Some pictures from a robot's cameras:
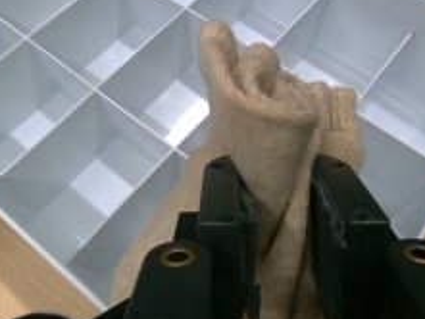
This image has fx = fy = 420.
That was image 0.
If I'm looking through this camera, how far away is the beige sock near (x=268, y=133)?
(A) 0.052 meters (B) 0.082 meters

(B)

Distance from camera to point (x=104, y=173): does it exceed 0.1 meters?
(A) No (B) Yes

(B)

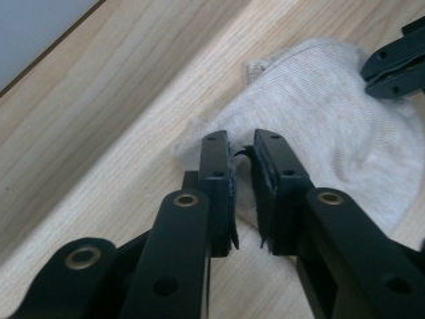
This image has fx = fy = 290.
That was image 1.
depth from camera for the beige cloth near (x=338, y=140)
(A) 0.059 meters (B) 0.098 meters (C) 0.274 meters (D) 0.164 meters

(B)

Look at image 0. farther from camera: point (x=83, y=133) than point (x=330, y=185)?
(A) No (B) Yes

(B)

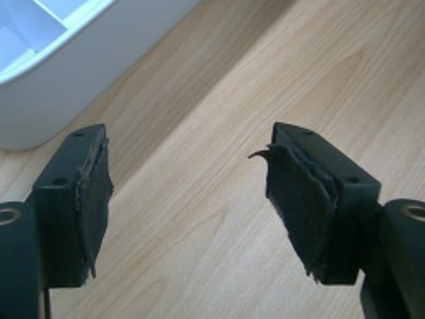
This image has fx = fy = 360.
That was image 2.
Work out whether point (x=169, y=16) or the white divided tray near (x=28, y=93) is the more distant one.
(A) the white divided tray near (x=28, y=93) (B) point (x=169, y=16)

(B)

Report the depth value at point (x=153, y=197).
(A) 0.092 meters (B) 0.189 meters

(B)

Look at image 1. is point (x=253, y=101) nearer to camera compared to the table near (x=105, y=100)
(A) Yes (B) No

(A)

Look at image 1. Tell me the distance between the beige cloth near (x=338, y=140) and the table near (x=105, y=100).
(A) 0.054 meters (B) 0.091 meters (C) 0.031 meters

(B)

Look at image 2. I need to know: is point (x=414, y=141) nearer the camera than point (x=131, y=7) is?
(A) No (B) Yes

(A)

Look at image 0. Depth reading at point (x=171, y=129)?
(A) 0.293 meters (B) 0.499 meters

(A)

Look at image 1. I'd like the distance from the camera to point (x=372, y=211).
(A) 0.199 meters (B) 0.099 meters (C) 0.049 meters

(B)

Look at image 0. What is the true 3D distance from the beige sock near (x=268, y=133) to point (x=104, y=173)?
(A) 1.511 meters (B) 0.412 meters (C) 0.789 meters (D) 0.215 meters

(D)

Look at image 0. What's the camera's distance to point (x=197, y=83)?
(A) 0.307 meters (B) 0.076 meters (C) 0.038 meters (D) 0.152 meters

(A)

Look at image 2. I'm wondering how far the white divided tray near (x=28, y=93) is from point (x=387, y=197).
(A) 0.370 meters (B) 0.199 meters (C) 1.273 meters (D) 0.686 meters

(B)

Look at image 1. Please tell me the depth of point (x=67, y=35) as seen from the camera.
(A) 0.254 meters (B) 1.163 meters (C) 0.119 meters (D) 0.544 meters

(C)

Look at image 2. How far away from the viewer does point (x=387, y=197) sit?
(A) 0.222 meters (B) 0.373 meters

(A)

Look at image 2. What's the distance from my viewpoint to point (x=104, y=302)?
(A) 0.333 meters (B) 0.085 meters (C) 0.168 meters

(C)

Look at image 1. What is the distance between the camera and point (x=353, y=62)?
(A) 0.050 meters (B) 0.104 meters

(B)

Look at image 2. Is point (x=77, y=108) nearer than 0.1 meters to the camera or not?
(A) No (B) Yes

(A)

